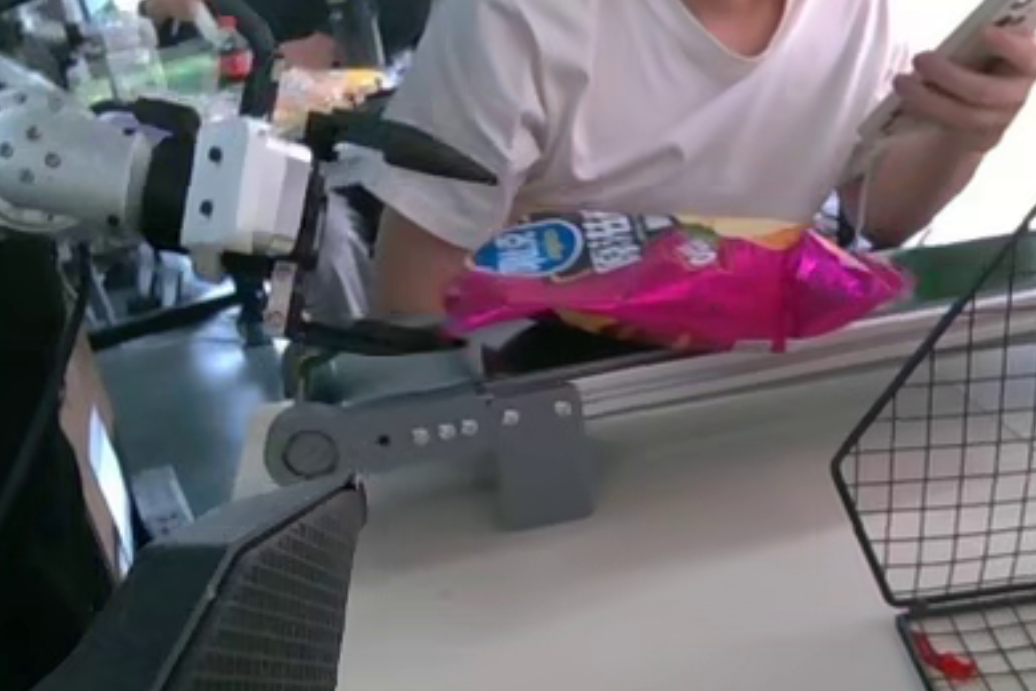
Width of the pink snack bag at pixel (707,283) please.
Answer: 5.9 cm
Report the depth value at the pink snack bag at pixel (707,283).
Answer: 48.0 cm
